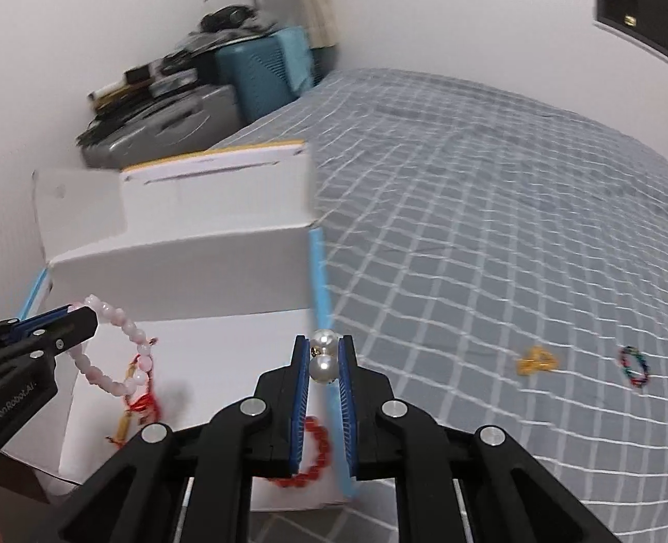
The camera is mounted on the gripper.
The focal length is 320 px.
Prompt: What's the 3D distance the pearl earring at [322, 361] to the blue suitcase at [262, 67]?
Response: 40.1 inches

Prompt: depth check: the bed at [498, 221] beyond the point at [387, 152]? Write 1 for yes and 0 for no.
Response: 0

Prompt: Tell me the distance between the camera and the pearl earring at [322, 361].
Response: 4.7 inches

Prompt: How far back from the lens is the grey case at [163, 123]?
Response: 26.0 inches

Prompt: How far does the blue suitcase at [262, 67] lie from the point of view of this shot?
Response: 33.1 inches

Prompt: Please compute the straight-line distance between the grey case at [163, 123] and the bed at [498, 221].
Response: 31.2 inches

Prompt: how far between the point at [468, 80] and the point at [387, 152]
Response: 22.8 inches

